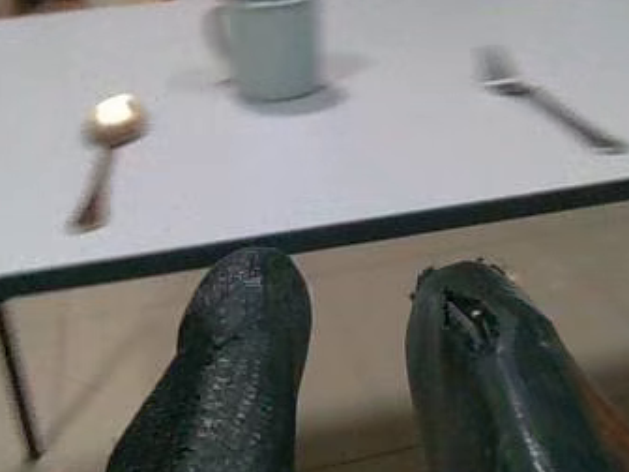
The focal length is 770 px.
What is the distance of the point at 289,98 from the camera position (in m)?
0.62

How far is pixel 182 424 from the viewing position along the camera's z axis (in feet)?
0.21

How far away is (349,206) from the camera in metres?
0.46

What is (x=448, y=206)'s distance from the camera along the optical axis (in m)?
0.45

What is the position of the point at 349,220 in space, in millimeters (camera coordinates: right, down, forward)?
(19, -9, 441)

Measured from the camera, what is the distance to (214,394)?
67mm

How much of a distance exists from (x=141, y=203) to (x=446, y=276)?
0.41 meters

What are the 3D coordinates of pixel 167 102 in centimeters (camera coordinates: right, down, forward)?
(-12.2, -11.0, 62.9)

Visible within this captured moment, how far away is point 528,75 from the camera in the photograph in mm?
630

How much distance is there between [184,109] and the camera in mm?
615

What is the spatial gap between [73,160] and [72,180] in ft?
0.12

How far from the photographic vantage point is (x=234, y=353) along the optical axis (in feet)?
0.24

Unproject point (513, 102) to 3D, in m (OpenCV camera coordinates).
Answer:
(0.150, -0.100, 0.579)

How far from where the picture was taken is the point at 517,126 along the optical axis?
0.54 metres

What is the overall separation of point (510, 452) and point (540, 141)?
48.0 cm

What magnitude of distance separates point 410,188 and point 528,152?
91 millimetres
